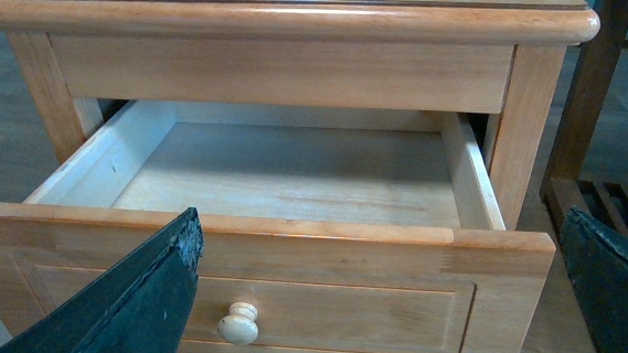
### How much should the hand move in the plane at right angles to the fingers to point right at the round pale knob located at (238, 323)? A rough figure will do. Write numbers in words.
Left three inches / down seven inches.

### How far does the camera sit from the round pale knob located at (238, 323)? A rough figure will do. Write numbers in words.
Eleven inches.

